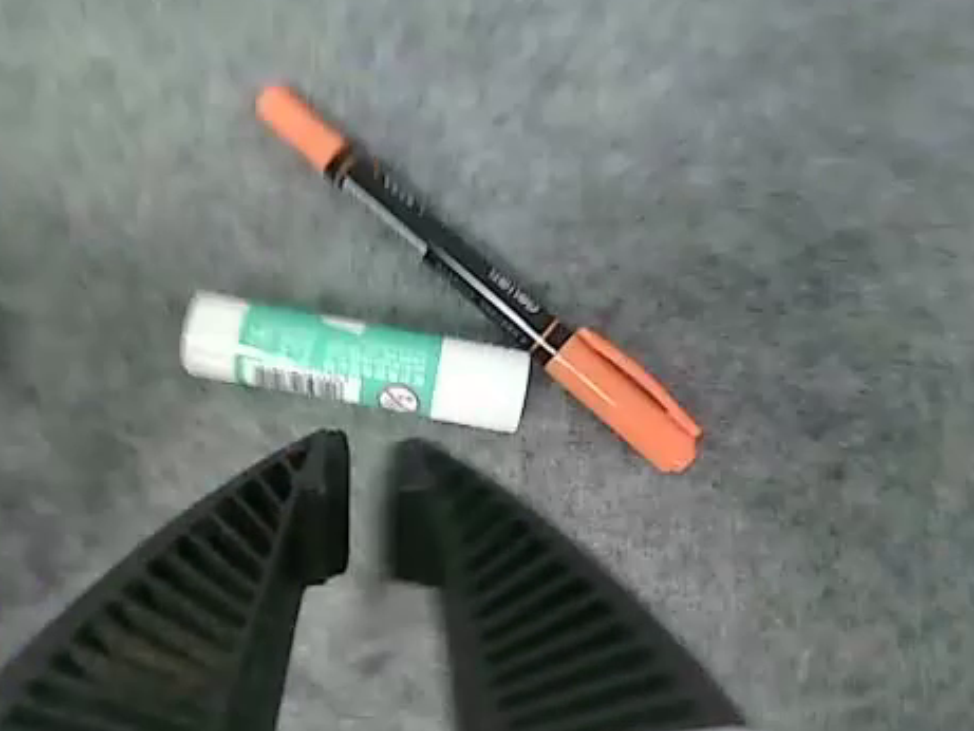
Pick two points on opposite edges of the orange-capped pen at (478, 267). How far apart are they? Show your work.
Physical size ≈ 15.0 cm
Edges: (272, 85), (694, 458)
Size in the image = √((694 - 272)² + (458 - 85)²) = 563 px
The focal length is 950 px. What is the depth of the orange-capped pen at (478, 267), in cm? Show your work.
Depth = focal length · physical size / size in the image = 950 · 15.0 / 563 = 25.3 cm
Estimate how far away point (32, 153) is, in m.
0.267
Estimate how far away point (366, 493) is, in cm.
24.0
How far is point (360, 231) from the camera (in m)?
0.258
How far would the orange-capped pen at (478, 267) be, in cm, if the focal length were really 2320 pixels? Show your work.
Depth = focal length · physical size / size in the image = 2320 · 15.0 / 563 = 61.8 cm
